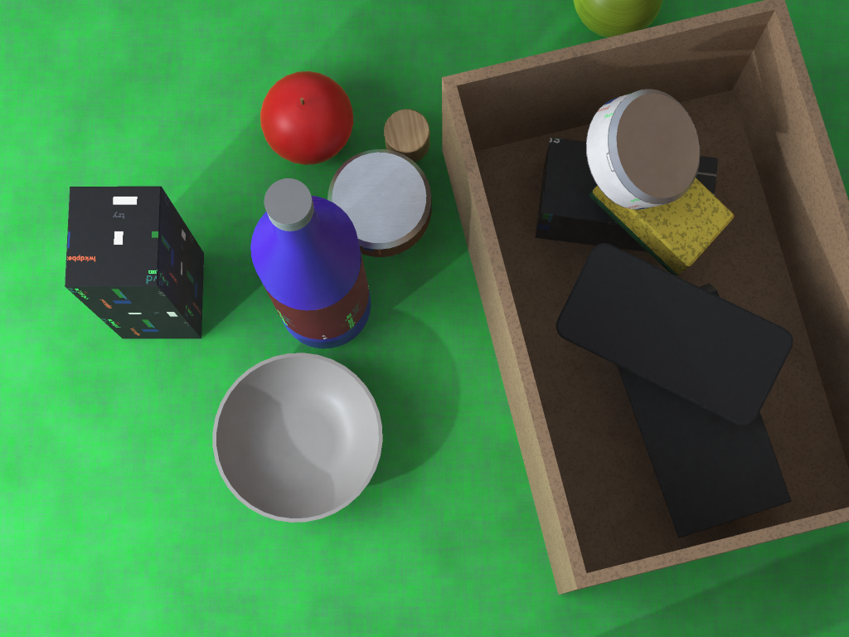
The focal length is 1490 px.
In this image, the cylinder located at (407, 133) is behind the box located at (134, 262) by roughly 18.6 cm.
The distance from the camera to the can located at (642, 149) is 107.6 cm.
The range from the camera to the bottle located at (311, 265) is 101.2 cm.
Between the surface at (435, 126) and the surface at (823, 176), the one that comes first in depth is the surface at (823, 176).
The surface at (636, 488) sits 119.4 cm from the camera.
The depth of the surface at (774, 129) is 117.1 cm.
